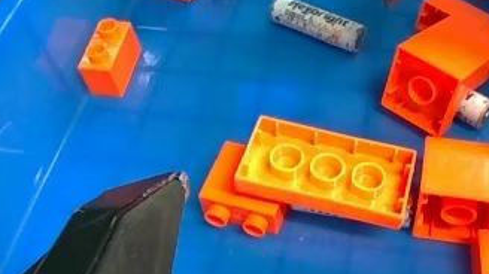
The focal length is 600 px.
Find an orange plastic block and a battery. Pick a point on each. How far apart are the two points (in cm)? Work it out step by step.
Orange plastic block: pixel (322, 170), depth ≈ 21.0 cm
Battery: pixel (295, 14), depth ≈ 26.9 cm
Gap in the image plane ≈ 7.2 cm
Depth gap = 26.9 - 21.0 = 5.9 cm
Straight-line distance = sqrt(gap in the image plane^2 + depth gap^2) = sqrt(7.2^2 + 5.9^2) = 9.3 cm
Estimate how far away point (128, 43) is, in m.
0.258
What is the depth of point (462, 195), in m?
0.192
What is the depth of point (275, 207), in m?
0.207
